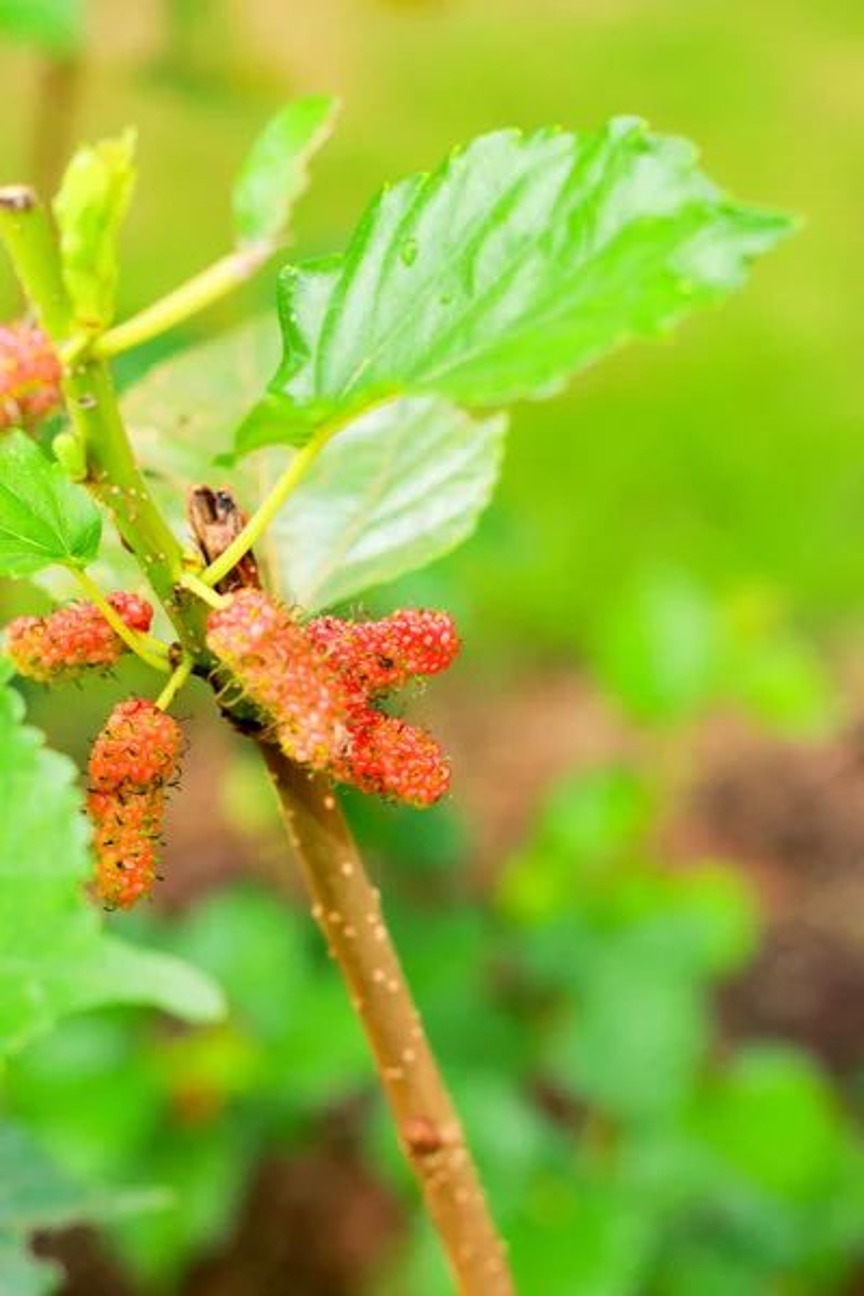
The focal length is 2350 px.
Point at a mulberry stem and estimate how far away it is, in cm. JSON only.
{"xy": [124, 627], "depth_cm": 27.6}
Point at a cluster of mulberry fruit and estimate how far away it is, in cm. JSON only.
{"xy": [340, 690], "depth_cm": 27.3}
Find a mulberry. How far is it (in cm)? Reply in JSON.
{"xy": [130, 798], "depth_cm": 27.2}
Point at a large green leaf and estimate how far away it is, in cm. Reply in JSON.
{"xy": [510, 271], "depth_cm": 27.1}
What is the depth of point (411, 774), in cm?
27.9
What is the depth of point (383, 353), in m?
0.27
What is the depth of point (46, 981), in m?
0.25
